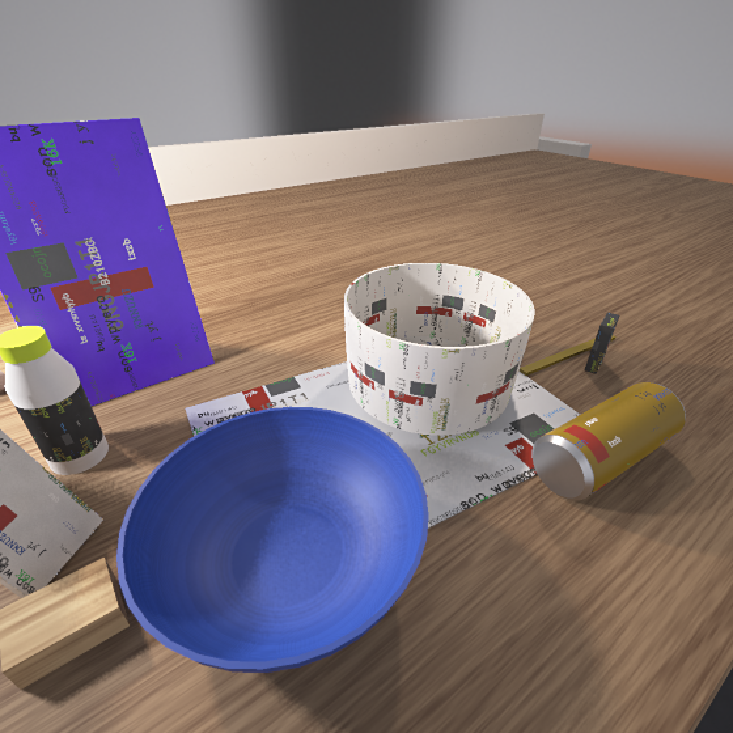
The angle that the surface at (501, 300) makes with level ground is 89°.
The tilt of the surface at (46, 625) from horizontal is 0°.
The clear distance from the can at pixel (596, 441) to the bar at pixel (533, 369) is 0.091 m.
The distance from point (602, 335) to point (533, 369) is 0.076 m.
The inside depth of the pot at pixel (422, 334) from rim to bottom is 0.091 m.
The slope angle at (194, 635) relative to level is 52°.
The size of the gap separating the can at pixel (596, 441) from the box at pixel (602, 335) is 0.071 m.
